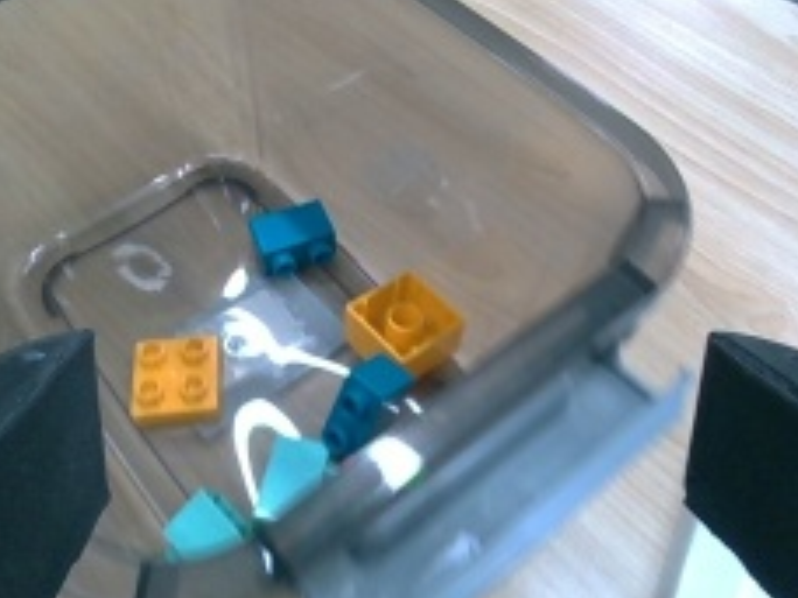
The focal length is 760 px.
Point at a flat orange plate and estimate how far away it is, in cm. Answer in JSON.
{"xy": [176, 379], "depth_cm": 28.1}
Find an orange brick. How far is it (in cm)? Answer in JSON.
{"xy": [404, 323], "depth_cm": 28.9}
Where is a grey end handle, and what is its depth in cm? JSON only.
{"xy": [505, 498], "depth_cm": 14.9}
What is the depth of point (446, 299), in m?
0.300
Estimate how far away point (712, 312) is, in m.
0.302
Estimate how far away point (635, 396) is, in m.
0.160
